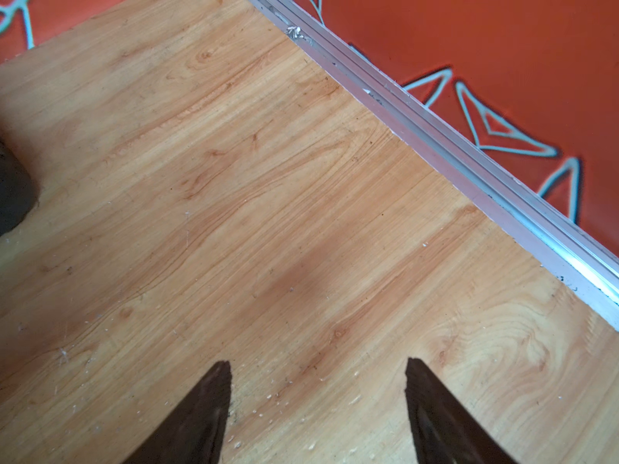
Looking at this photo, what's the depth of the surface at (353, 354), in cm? 18.0 cm.
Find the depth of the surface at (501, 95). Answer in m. 0.231 m.
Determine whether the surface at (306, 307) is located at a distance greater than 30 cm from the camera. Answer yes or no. No.
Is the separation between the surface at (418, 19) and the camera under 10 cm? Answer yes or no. No.
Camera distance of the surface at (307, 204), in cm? 22.0 cm.
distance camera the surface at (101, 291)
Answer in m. 0.211 m.
